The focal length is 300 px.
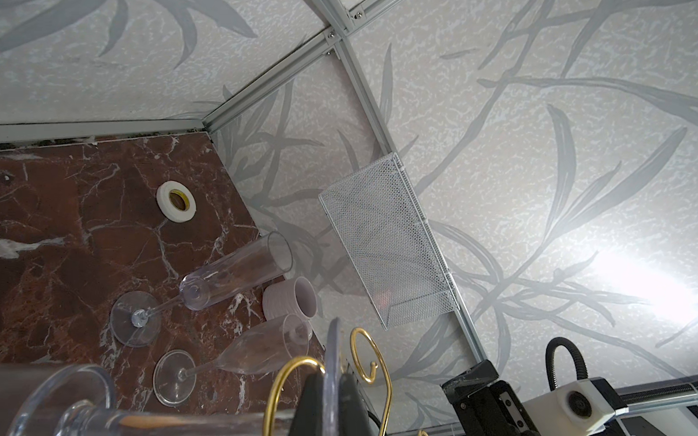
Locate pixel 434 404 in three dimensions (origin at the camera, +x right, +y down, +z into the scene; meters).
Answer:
(0.251, 0.519, 0.887)

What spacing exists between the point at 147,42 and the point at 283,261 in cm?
32.4

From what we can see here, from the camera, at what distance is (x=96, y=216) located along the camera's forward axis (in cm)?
38.9

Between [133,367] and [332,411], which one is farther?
[133,367]

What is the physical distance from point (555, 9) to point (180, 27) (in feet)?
2.148

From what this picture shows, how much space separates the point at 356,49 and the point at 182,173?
443mm

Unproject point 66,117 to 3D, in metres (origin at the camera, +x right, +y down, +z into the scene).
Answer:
(-0.415, -0.137, 0.411)

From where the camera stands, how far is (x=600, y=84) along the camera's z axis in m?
0.605

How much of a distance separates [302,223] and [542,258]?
0.587 m

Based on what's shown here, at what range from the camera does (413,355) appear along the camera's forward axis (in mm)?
851

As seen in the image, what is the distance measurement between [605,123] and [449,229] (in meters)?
0.352

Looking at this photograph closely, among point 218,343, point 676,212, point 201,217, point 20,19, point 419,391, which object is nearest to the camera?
point 20,19

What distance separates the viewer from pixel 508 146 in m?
0.662

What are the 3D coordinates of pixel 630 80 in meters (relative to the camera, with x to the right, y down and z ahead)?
(0.530, -0.243, 0.596)

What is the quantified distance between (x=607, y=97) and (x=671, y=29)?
0.126 meters

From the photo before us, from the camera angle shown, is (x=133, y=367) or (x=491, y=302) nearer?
(x=133, y=367)

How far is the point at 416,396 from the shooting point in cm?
89.0

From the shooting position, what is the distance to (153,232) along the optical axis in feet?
1.509

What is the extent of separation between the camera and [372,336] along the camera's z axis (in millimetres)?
857

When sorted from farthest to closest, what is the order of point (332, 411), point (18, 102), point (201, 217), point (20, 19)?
point (201, 217) > point (18, 102) > point (20, 19) > point (332, 411)

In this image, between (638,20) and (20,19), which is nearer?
(20,19)

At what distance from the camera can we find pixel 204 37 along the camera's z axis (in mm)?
434

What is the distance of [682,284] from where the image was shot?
68.2cm
